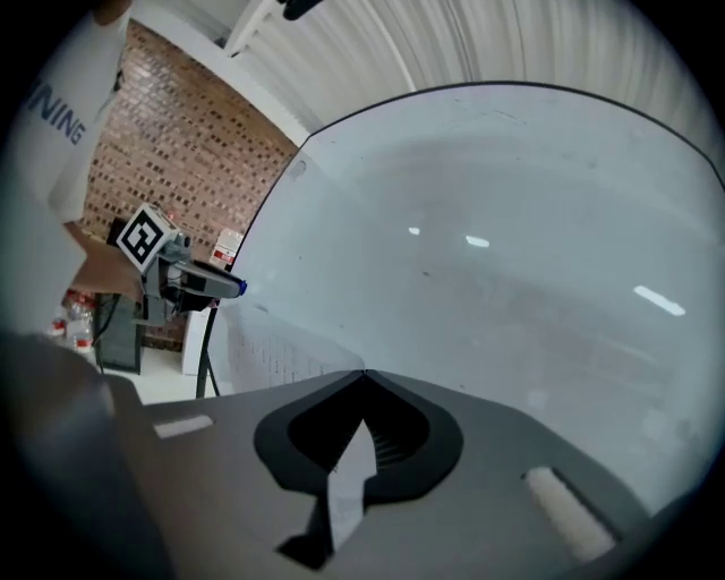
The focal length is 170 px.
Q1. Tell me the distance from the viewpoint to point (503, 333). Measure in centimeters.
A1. Approx. 10 cm

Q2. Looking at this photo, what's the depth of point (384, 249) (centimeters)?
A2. Approx. 17 cm

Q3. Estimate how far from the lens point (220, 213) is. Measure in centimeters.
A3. Approx. 116 cm

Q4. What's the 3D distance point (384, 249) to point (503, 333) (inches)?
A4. Approx. 5 in

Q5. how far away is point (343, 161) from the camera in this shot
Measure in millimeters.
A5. Approx. 286 mm

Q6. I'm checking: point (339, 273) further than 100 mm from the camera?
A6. Yes

